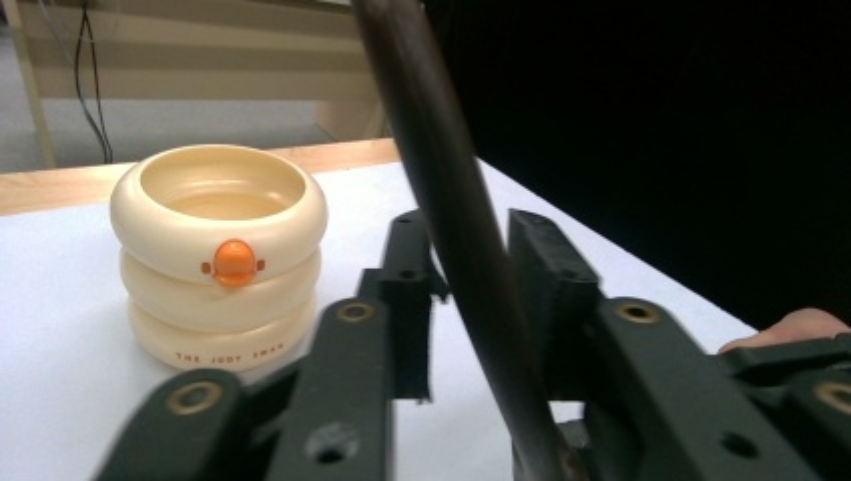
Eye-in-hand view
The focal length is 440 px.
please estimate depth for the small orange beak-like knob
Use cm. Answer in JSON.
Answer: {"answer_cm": 19.2}
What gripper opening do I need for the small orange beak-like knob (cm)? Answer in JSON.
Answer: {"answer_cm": 1.6}
